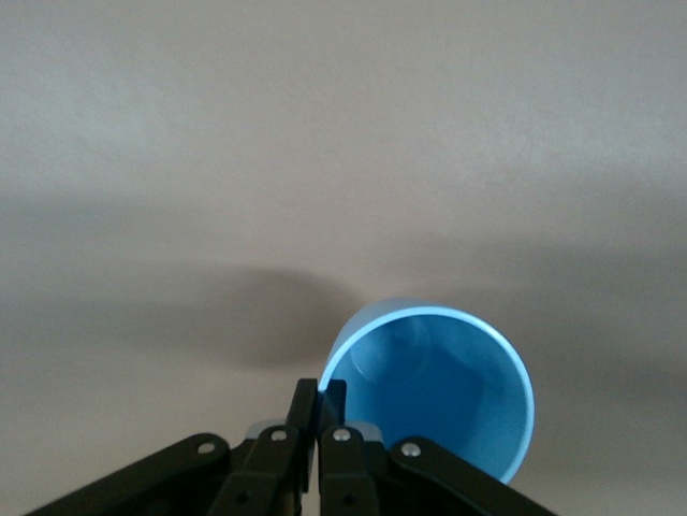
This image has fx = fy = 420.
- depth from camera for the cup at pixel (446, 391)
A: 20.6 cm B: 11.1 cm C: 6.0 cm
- A: 20.6 cm
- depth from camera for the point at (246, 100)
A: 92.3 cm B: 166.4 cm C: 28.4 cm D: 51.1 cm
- C: 28.4 cm
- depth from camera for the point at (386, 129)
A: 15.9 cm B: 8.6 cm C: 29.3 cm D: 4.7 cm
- C: 29.3 cm
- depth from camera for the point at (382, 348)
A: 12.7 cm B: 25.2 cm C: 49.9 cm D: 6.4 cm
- B: 25.2 cm
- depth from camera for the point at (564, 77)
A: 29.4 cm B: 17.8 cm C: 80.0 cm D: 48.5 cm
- A: 29.4 cm
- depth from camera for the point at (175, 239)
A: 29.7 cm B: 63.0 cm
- A: 29.7 cm
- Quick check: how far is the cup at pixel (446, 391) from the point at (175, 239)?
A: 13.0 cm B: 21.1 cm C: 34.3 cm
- B: 21.1 cm
